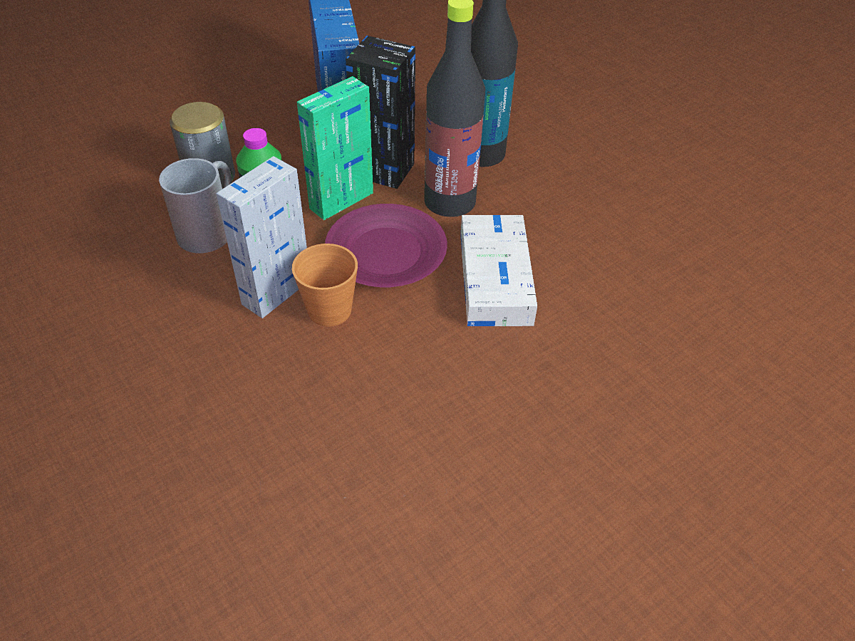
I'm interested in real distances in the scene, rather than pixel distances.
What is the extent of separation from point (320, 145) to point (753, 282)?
605 millimetres

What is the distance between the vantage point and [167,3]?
153.4 centimetres

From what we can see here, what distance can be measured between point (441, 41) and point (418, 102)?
7.99 inches

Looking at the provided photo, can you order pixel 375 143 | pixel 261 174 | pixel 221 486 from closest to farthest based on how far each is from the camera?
1. pixel 221 486
2. pixel 261 174
3. pixel 375 143

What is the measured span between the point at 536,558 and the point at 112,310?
605 mm

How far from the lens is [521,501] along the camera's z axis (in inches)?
33.00

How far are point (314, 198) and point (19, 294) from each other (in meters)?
0.40

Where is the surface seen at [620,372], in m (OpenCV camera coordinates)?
(0.233, 0.062, 0.956)

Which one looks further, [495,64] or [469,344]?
[495,64]

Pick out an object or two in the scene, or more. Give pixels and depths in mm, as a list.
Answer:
- bottle [454, 120]: 1016 mm

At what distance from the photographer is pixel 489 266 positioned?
1.02 metres

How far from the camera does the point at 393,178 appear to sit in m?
1.16

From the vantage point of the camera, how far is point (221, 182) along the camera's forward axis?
45.47 inches

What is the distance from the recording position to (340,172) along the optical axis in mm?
1092

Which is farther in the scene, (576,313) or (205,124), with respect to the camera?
(205,124)

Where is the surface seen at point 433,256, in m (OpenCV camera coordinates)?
(0.008, -0.087, 1.065)

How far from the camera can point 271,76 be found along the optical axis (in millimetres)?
1372

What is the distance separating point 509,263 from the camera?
3.353 feet
